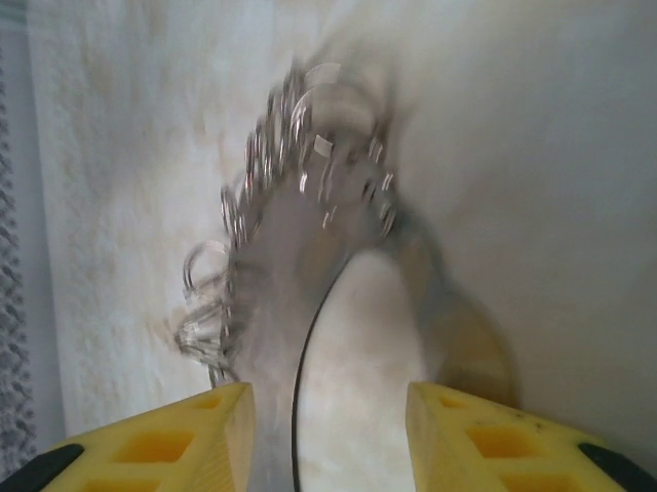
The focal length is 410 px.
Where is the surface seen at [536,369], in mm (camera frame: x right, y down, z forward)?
(40, 23, 77)

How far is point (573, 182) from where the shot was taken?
70 millimetres

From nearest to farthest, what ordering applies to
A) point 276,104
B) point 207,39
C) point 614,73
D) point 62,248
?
point 614,73
point 276,104
point 207,39
point 62,248

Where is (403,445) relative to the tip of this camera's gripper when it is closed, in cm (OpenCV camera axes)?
(1.9, 1.5, 1.1)

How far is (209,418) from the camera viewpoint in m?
0.073

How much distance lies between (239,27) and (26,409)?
71.5 centimetres

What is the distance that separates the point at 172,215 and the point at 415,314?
0.158 metres

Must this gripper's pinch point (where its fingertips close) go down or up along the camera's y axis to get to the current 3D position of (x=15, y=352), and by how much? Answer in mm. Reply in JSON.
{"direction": "down", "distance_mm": 121}

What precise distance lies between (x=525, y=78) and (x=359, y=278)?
0.200 ft

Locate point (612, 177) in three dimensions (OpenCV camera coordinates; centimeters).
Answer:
(4.7, -1.2, 6.6)

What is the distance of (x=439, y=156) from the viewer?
0.090 m

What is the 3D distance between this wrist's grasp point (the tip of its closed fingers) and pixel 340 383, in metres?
0.028

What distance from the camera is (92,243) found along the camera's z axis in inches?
14.47

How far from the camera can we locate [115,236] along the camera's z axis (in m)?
0.306

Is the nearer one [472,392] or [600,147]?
[600,147]

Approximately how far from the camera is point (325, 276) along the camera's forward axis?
12.2cm

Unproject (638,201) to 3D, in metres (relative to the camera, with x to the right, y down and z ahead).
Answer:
(0.049, -0.008, 0.064)

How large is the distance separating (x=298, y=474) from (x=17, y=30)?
0.806m

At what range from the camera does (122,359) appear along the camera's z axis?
31.7 cm

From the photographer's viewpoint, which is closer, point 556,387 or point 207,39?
point 556,387

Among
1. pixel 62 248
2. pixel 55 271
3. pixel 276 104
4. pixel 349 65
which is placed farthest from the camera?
pixel 55 271

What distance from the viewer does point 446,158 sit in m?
0.089

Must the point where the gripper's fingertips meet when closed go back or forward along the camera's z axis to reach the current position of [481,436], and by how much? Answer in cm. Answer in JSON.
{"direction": "back", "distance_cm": 2.2}

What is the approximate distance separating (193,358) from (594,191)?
0.190 meters

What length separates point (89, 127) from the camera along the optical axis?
34.5 centimetres

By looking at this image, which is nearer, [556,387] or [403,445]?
[556,387]

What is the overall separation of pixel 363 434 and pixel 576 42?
0.344 feet
